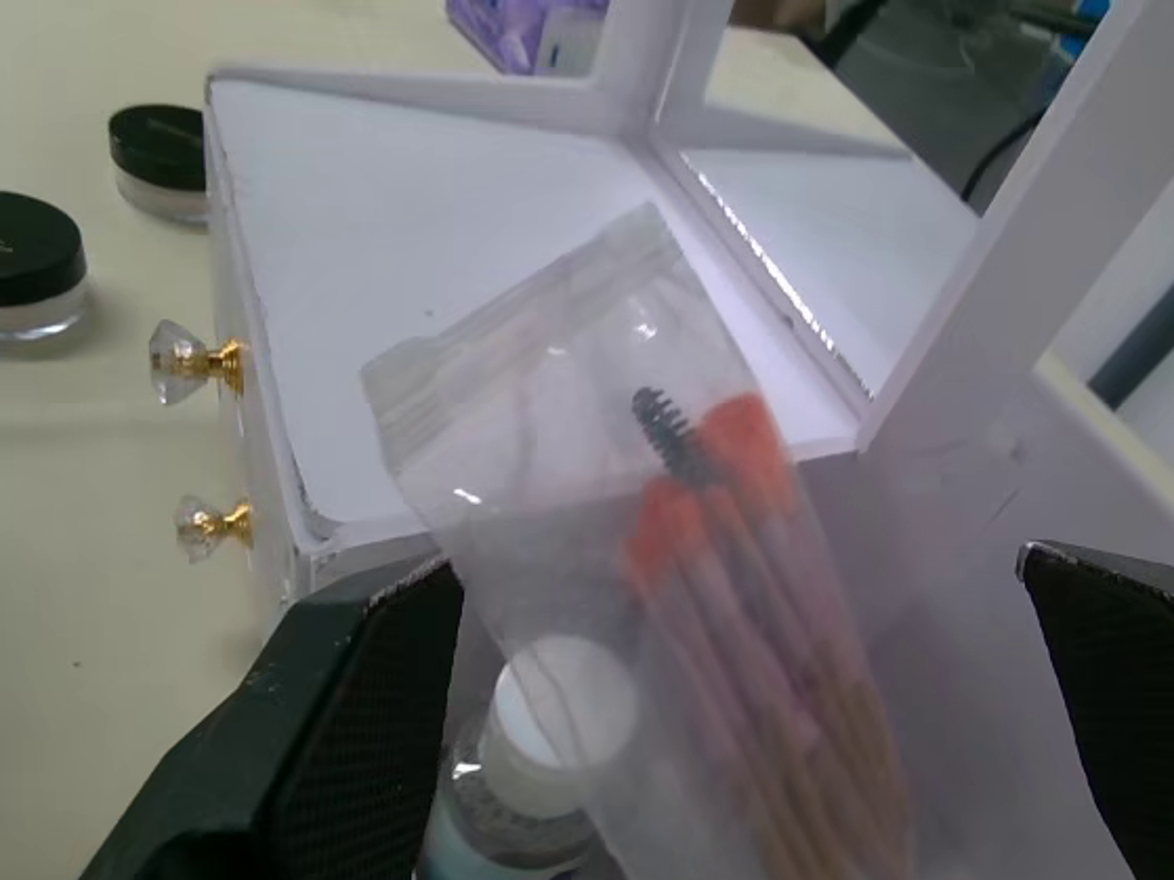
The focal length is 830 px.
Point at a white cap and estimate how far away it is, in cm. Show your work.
Position in the image: (549, 736)
Endpoints: (496, 687), (608, 762)
Size in pixels = √((608 - 496)² + (762 - 687)²) = 135 px
Actual size ≈ 2.0 cm
Distance = focal length × actual size / size in pixels = 830 × 2.0 / 135 = 12.3 cm
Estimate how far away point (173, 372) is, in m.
0.18
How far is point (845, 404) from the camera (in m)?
0.20
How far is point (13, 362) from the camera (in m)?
0.28
